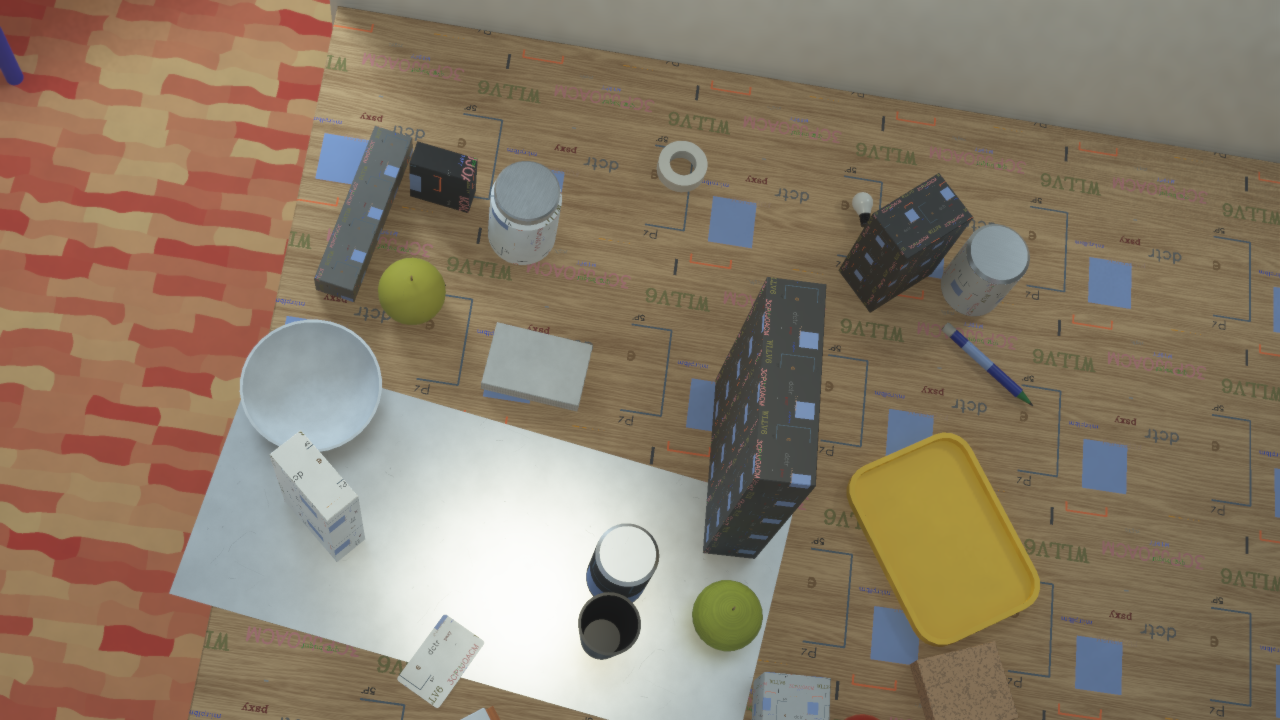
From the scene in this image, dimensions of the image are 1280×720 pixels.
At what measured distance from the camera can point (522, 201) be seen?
183.8cm

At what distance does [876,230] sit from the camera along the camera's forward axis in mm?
1851

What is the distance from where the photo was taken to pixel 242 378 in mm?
1823

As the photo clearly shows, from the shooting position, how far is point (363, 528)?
1.776 m

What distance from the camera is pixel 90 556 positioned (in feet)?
8.241

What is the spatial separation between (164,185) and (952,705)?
156.8 cm

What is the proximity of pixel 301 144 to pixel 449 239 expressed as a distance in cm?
91.0

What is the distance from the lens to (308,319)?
6.226ft

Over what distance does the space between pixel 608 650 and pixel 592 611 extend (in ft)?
0.191

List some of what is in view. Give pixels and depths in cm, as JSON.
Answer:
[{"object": "tray", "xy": [942, 539], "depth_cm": 189.7}, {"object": "box", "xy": [443, 177], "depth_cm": 188.8}]

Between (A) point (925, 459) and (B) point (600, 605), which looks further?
(A) point (925, 459)

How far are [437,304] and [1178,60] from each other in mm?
886

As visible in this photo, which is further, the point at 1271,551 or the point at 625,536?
the point at 1271,551

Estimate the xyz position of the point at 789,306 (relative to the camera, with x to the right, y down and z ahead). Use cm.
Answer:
(14.4, -5.1, 162.6)

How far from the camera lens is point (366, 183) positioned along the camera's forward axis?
192.0 centimetres

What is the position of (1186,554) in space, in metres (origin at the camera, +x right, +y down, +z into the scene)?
(0.624, 0.222, 1.928)

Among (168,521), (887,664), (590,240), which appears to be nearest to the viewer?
(887,664)

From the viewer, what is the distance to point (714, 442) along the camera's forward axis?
187.4cm
